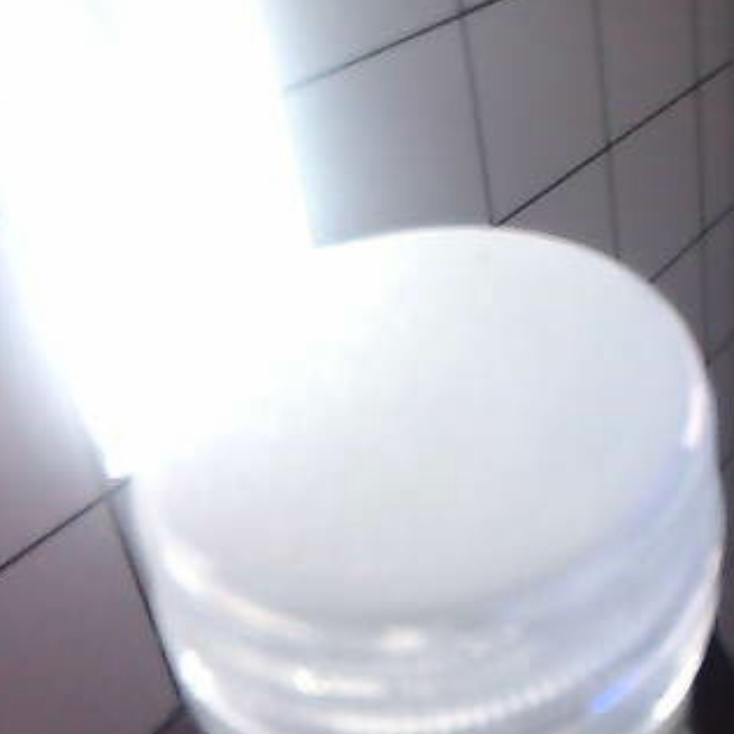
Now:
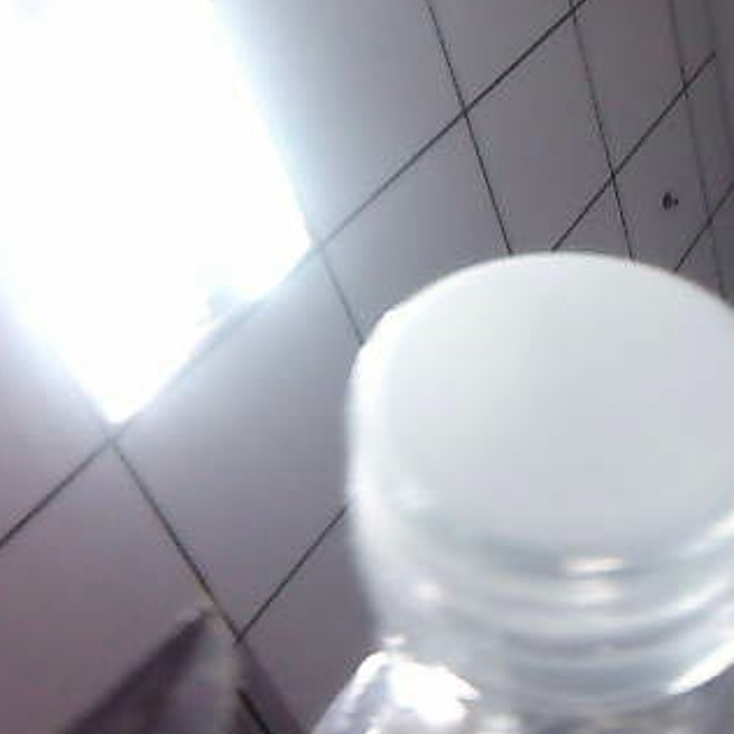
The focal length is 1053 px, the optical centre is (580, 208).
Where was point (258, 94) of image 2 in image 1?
[306, 186]
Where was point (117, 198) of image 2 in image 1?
[158, 266]
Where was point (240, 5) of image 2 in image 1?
[308, 102]
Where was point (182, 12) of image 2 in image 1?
[253, 103]
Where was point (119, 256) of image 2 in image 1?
[148, 321]
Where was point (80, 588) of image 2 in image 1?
[42, 641]
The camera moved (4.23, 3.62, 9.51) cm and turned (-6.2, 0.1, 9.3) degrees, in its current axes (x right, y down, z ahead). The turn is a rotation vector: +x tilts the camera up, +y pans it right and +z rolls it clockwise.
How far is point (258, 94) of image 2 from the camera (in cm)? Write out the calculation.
In image 1: (306, 186)
Lens distortion: small
With the camera's turn undone = (306, 186) rotated by (6.2, -0.1, -9.3) degrees = (293, 117)
Parallax in x = 293 - 258 = 35 px
Pixels from centre = 293 - 580 = -287 px
Depth = (focal length · move right - pixels from centre · move ahead) / parallax = (1053 · 4.23 - (-287) · 9.51) / 35 = (4454.19 - (-2729.37)) / 35 = 7183.56 / 35 = 205.2 cm
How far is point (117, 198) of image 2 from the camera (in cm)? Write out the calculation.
In image 1: (158, 266)
Lens distortion: small
With the camera's turn undone = (158, 266) rotated by (6.2, -0.1, -9.3) degrees = (163, 220)
Parallax in x = 163 - 117 = 46 px
Pixels from centre = 163 - 580 = -417 px
Depth = (focal length · move right - pixels from centre · move ahead) / parallax = (1053 · 4.23 - (-417) · 9.51) / 46 = (4454.19 - (-3965.67)) / 46 = 8419.86 / 46 = 183.0 cm
